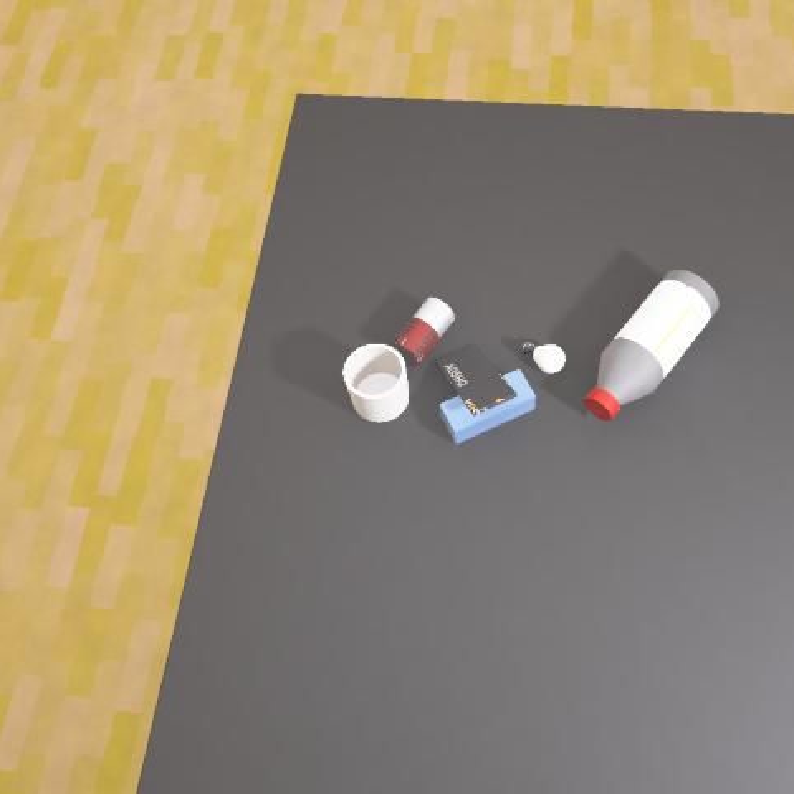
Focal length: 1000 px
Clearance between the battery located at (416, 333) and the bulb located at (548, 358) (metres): 0.07
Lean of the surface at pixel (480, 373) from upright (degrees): 63
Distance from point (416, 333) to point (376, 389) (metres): 0.07
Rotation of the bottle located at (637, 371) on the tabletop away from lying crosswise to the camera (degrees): 50
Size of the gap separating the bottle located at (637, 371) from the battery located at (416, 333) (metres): 0.15
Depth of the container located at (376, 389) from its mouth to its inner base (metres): 0.05
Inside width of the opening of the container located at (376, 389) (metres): 0.05
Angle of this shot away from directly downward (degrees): 28
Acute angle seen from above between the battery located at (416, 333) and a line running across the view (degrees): 54
